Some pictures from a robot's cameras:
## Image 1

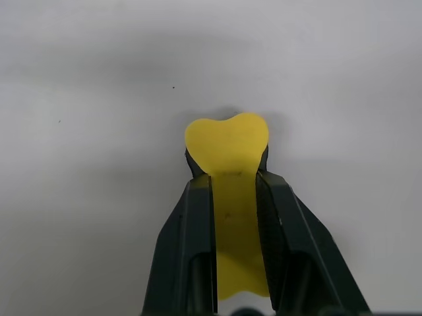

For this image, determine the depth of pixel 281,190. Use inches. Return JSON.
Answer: {"result_in": 3.0}
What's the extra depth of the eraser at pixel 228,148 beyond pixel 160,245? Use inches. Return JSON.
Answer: {"result_in": 1.2}
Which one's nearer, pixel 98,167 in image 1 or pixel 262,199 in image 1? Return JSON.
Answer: {"result": "pixel 262,199 in image 1"}
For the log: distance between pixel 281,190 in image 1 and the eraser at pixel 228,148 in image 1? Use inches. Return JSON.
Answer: {"result_in": 1.1}
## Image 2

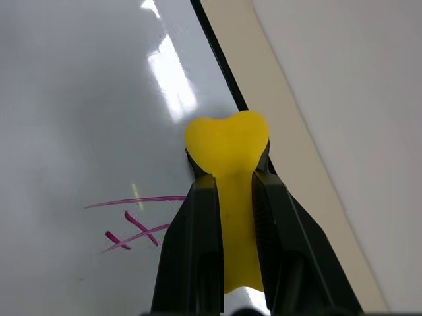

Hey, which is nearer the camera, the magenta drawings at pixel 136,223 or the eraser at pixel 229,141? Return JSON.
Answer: {"result": "eraser"}
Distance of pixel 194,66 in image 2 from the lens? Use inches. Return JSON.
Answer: {"result_in": 4.9}
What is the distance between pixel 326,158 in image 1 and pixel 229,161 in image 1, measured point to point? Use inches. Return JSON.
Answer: {"result_in": 2.2}
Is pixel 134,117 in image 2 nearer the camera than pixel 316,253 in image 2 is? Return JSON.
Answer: {"result": false}
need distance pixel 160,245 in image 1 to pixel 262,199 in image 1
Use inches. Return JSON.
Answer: {"result_in": 1.4}
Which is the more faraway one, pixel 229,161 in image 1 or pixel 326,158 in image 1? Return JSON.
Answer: {"result": "pixel 326,158 in image 1"}
